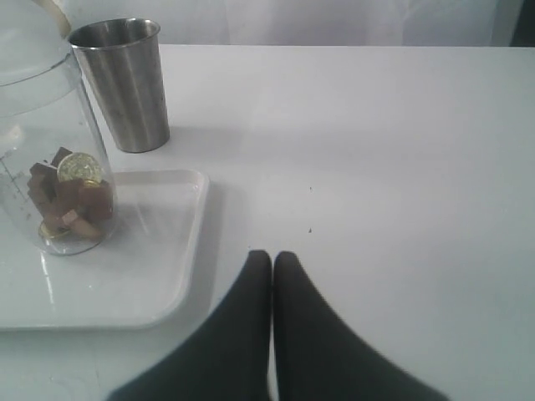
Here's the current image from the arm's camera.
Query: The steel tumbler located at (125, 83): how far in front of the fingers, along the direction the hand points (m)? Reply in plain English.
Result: The forward distance from the fingertips along the gripper's pointing direction to the steel tumbler located at (125, 83) is 0.325 m.
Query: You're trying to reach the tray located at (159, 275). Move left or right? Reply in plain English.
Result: The lateral correction needed for the tray located at (159, 275) is to the left.
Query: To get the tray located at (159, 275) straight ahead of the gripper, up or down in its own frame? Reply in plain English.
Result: For pointing at the tray located at (159, 275), the required vertical shift in the gripper frame is down.
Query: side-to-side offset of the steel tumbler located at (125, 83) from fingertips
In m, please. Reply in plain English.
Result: The left-right offset of the steel tumbler located at (125, 83) with respect to the end effector is 0.139 m left.
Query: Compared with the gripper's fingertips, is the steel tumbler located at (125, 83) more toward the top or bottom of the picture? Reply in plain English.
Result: The steel tumbler located at (125, 83) is closer to the top edge than the gripper's fingertips.
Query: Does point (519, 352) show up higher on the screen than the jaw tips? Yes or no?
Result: No.
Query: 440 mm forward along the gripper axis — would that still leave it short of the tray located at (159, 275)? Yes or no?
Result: no
